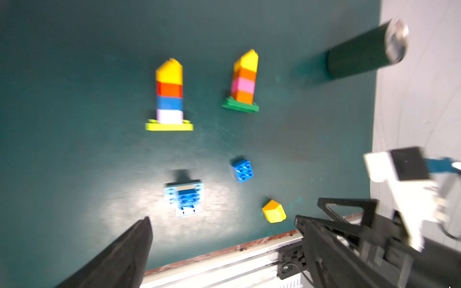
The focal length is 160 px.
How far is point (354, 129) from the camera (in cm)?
46.7
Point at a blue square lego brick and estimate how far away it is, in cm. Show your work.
Pixel: (242, 167)
Edges: (240, 161), (246, 180)
Size in pixels = √((246 − 240)² + (180 − 161)²) = 20 px
Physical size ≈ 3.9 cm
Distance = focal length × physical size / size in pixels = 160 × 3.9 / 20 = 31.2 cm
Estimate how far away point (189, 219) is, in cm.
29.7
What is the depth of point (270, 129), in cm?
35.4
